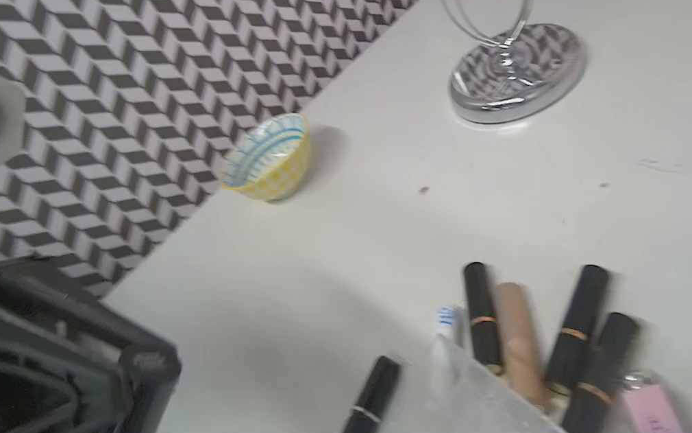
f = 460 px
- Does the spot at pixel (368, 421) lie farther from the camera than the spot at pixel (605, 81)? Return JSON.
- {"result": false}
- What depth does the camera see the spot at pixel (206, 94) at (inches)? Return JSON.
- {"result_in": 26.0}
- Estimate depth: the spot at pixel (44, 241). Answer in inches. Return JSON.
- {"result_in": 23.0}
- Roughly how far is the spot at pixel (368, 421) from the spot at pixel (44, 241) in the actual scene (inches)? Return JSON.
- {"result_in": 18.8}
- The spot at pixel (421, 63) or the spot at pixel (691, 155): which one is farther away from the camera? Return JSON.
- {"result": "spot at pixel (421, 63)"}
